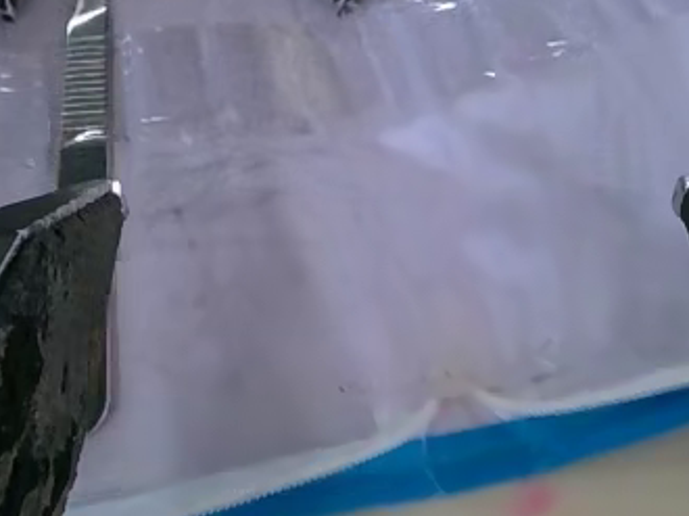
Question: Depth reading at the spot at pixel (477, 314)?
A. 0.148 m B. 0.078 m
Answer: A

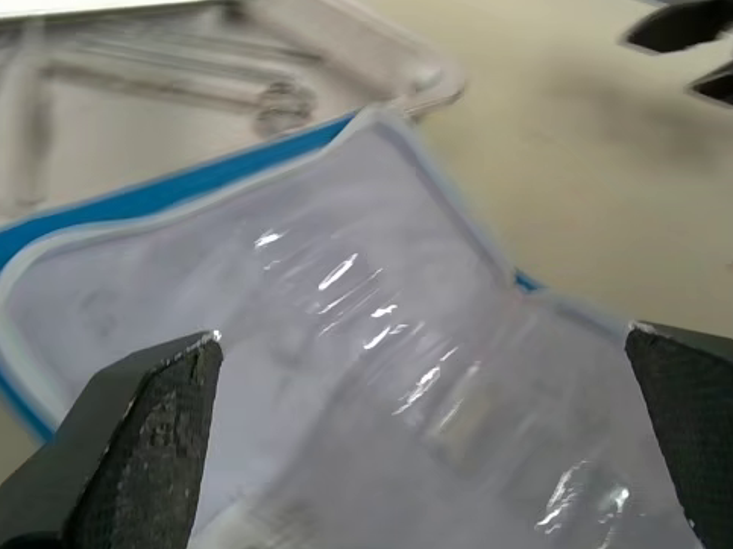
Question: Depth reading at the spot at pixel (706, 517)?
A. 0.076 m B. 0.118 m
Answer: A

